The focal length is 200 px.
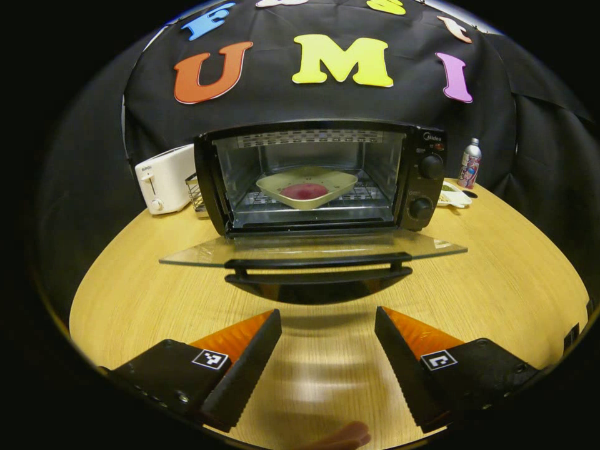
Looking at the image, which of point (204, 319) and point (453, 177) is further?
point (453, 177)

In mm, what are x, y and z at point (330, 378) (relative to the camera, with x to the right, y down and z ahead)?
(19, 153, 124)

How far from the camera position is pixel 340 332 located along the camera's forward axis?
0.168 meters

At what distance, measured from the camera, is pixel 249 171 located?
369mm

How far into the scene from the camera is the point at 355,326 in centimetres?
17.1

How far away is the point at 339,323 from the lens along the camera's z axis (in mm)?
178

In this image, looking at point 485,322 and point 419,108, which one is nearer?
point 485,322

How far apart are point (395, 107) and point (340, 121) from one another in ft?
1.618

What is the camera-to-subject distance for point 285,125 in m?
0.205

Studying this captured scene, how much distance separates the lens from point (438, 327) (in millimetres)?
146

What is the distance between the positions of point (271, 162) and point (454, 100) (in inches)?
28.47

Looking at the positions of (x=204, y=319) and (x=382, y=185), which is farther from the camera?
(x=382, y=185)

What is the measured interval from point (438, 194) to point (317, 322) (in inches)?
9.77

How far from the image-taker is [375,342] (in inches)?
5.95

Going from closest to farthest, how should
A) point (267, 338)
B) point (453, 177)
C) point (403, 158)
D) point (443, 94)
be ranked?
point (267, 338) → point (403, 158) → point (443, 94) → point (453, 177)

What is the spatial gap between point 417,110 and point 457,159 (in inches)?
11.13

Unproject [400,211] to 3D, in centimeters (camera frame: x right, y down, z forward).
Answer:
(14.4, -2.3, 25.9)

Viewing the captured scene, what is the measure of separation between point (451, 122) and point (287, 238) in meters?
0.753

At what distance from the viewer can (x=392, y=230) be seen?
277 millimetres

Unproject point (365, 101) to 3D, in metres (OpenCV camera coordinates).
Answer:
(0.189, -0.452, 0.498)

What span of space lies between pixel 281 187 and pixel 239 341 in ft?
0.927

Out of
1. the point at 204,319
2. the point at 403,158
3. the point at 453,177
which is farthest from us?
the point at 453,177

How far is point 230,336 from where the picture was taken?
10.0 cm
